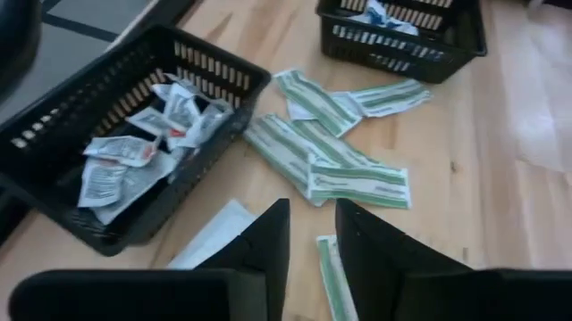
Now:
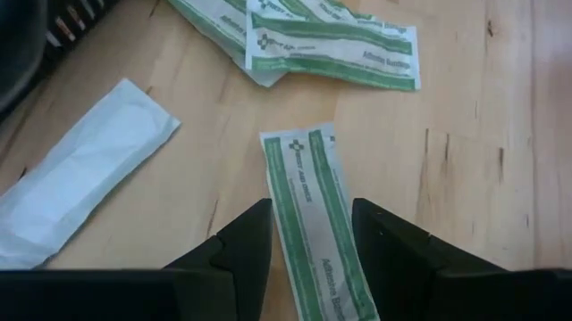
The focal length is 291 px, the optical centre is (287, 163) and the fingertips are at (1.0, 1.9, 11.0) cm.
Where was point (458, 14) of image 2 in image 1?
[432, 158]
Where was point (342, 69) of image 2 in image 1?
[363, 196]
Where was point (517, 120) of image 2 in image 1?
[473, 228]
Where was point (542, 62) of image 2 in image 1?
[486, 187]
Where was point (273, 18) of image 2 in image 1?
[323, 166]
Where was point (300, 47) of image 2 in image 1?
[338, 184]
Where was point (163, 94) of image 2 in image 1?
[254, 208]
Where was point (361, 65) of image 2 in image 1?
[374, 194]
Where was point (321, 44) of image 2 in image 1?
[350, 181]
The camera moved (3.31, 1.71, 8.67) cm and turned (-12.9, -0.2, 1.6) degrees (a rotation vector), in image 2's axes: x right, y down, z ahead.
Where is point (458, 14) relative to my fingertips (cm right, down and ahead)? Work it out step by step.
Same point in image 1: (432, 158)
Lens distortion: small
With the camera's turn undone = (432, 158) rotated by (12.9, 0.2, -1.6) degrees = (437, 87)
Disparity in y = 87 − 14 = 73 px
Pixels from centre = 87 − 163 = -76 px
Depth = (focal length × move down − pixels from centre × move ahead) / disparity = (291 × 1.71 − (-76) × 8.67) / 73 = (497.61 − (-658.92)) / 73 = 1156.53 / 73 = 15.8 cm
Right of the camera ≈ 9.3 cm
Down from the camera ≈ -8.2 cm
Offset = (right, down, depth) − fingertips = (9.3, -8.2, 15.8) − (1.0, 1.9, 11.0) = (8.3, -10.1, 4.8) cm
Between the fingers? no
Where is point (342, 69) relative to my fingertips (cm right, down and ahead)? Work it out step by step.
Same point in image 1: (363, 196)
Lens distortion: small
With the camera's turn undone = (363, 196) rotated by (12.9, 0.2, -1.6) degrees = (364, 128)
Disparity in y = 128 − 69 = 59 px
Pixels from centre = 128 − 163 = -35 px
Depth = (focal length × move down − pixels from centre × move ahead) / disparity = (291 × 1.71 − (-35) × 8.67) / 59 = (497.61 − (-303.45)) / 59 = 801.06 / 59 = 13.6 cm
Right of the camera = (x − centre x) × depth / focal length = (342 − 287) × 13.6 / 291 = 2.6 cm
Down from the camera = (y − centre y) × depth / focal length = (69 − 163) × 13.6 / 291 = -4.4 cm
Offset = (right, down, depth) − fingertips = (2.6, -4.4, 13.6) − (1.0, 1.9, 11.0) = (1.6, -6.3, 2.6) cm
Between the fingers? no
